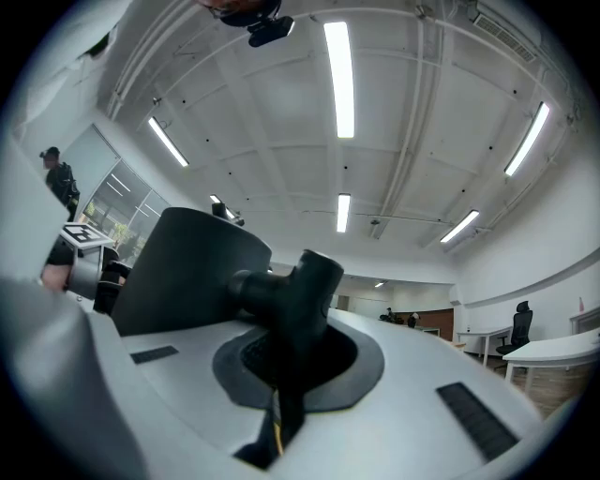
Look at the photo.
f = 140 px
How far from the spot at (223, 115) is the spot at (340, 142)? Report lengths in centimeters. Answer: Going straight from the spot at (340, 142) to the spot at (223, 115) covers 244.1 cm.
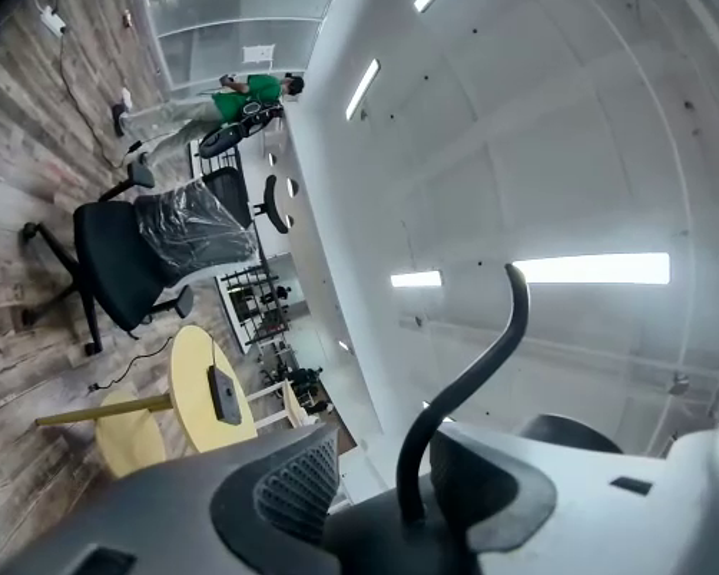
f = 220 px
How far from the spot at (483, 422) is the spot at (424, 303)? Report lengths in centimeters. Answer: Going straight from the spot at (424, 303) to the spot at (483, 422) covers 265.5 cm.
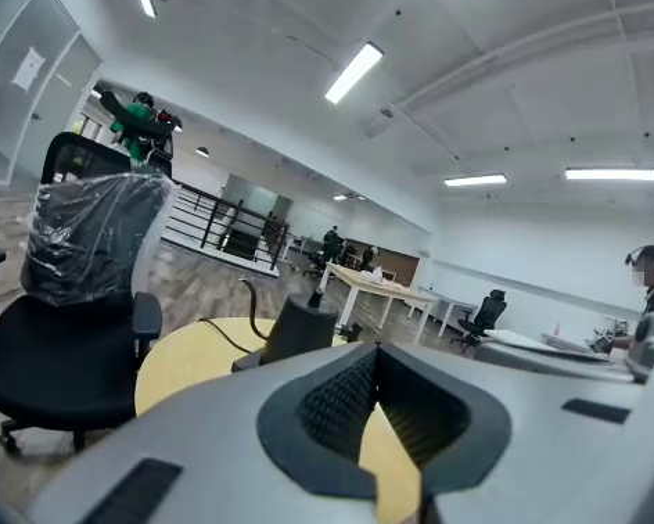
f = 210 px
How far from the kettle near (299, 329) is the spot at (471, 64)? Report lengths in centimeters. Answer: Going straight from the spot at (471, 64) to the kettle near (299, 329) covers 305.4 cm.
